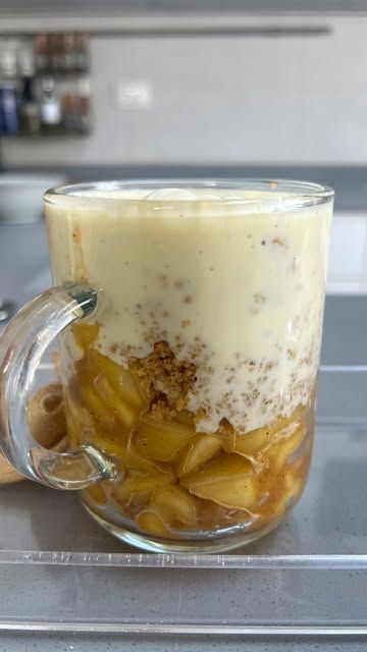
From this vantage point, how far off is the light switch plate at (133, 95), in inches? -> 103.1
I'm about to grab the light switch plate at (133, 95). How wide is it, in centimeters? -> 11.7
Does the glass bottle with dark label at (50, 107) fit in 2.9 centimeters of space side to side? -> nope
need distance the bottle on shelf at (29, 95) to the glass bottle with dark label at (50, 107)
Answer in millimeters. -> 83
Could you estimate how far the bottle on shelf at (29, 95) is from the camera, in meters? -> 2.612
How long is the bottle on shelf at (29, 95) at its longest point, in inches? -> 10.1
